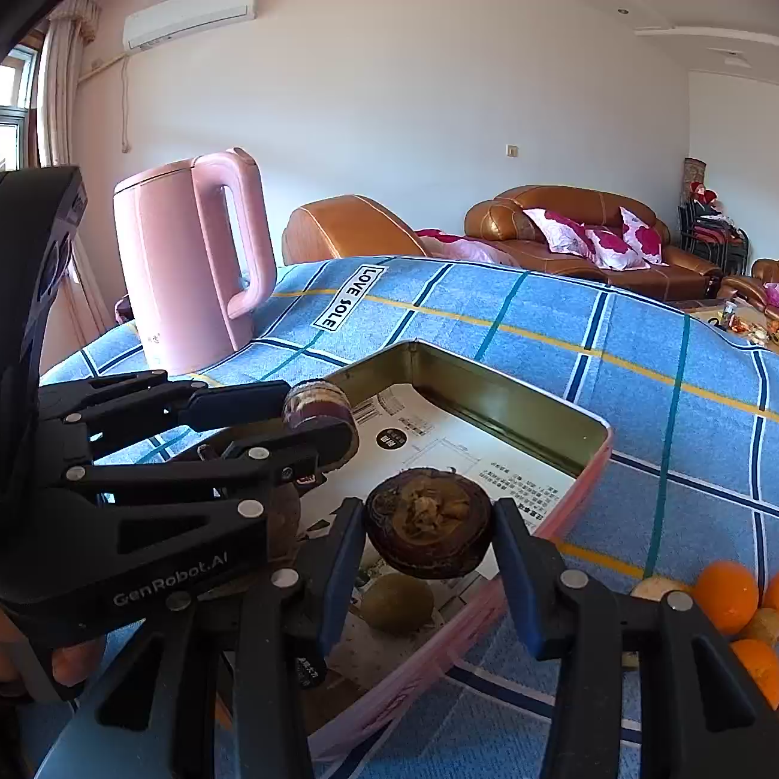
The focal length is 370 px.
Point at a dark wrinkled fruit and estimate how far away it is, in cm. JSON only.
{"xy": [429, 520], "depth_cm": 10.5}
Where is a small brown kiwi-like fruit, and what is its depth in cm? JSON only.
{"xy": [396, 604], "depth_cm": 12.7}
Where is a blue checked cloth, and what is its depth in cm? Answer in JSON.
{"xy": [676, 385], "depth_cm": 22.9}
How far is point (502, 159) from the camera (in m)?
2.10
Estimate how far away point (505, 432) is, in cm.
22.8
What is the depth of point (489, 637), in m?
0.13
